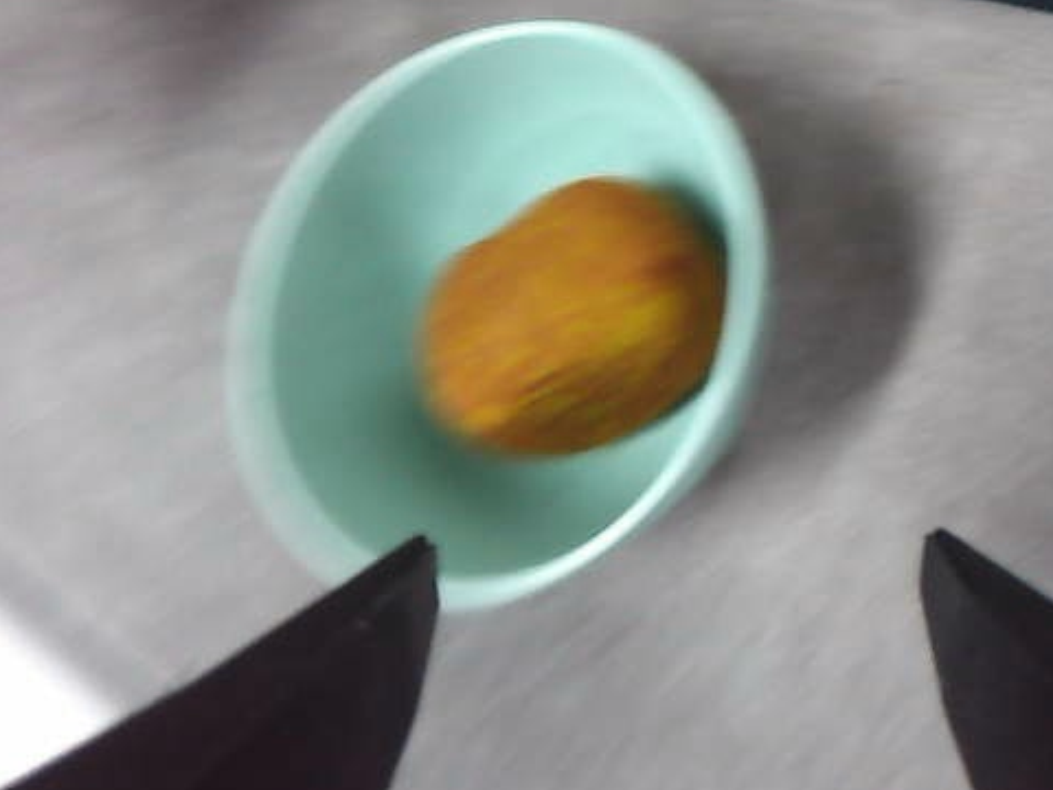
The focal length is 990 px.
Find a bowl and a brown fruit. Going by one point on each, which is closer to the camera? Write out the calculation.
Bowl: at (505, 113), depth ≈ 24.0 cm
Brown fruit: at (573, 325), depth ≈ 20.6 cm
Depths: 20.6 < 24.0
Closer to the camera: brown fruit
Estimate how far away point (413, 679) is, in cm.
11.2
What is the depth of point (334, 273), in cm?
23.7
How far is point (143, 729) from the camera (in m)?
0.079
